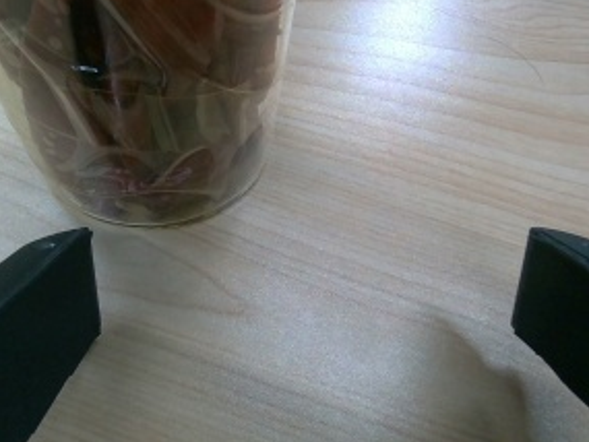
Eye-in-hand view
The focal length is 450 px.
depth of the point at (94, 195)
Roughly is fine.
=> 10 cm
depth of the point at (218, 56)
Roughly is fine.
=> 7 cm
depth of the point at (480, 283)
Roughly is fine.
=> 12 cm
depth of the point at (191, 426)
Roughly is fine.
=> 9 cm
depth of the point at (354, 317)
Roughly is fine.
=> 11 cm
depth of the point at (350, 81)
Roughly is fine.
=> 15 cm
